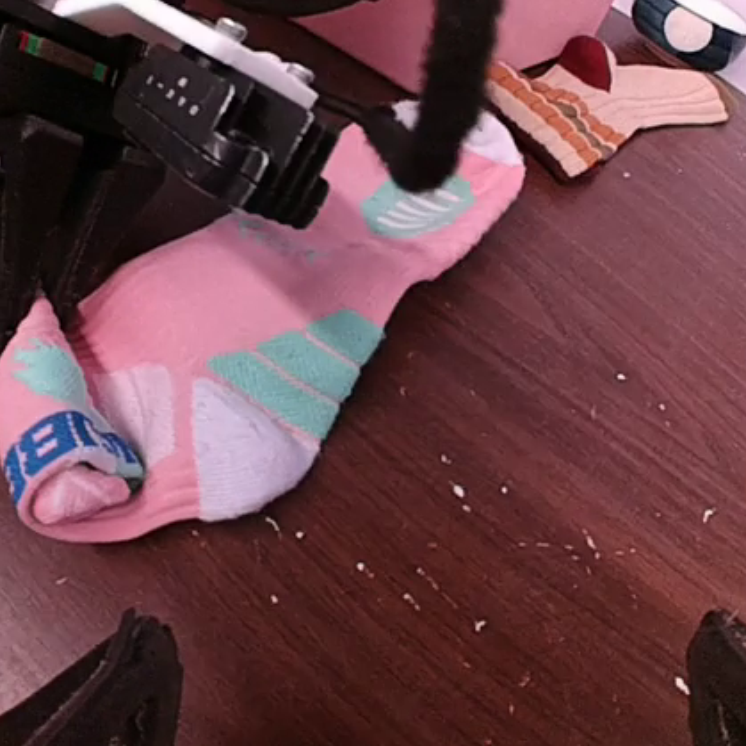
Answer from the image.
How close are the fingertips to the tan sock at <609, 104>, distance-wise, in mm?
373 mm
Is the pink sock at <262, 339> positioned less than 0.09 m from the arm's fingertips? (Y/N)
N
